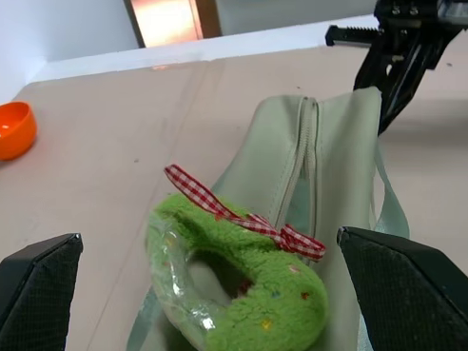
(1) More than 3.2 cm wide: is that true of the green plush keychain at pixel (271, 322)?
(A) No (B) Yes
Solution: (B) Yes
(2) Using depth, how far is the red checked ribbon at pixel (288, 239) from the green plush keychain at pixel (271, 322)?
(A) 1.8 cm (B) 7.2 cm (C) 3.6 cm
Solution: (C) 3.6 cm
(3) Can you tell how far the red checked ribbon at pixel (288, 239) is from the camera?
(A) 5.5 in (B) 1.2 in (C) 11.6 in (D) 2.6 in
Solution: (A) 5.5 in
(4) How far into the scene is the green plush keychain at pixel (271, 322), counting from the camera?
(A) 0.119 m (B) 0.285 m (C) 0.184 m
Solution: (A) 0.119 m
